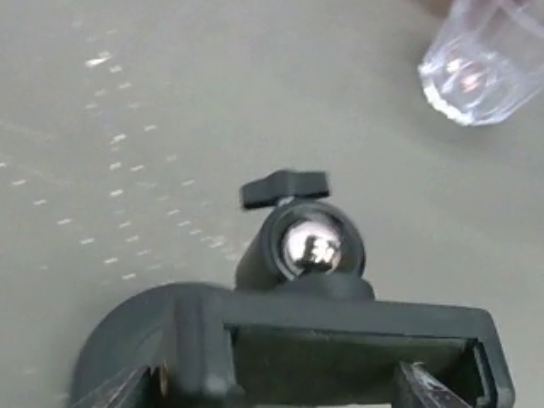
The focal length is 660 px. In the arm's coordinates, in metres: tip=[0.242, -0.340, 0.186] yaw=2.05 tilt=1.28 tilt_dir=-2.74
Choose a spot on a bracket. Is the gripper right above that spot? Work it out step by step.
Bracket: pixel (344, 358)
Spot straight below the gripper: (270, 382)
Error right in the image ≈ 0.012 m
Error up in the image ≈ 0.002 m
Image right, in the arm's axes = (cos(yaw), sin(yaw)) = (cos(2.05), sin(2.05)) = (-0.461, 0.887)
Image up, in the arm's axes = (-sin(yaw), cos(yaw)) = (-0.887, -0.461)
Move = error right × image right + error up × image up = 0.012 × (-0.461, 0.887) + 0.002 × (-0.887, -0.461) = (-0.007, 0.010) m
New position = tip + move = (0.242, -0.340) + (-0.007, 0.010) = (0.235, -0.330) m
Distance to move = √((-0.007)² + 0.010²) = 0.012 m
Lined up (within 0.02 m)? 0.012 < 0.02, so yes
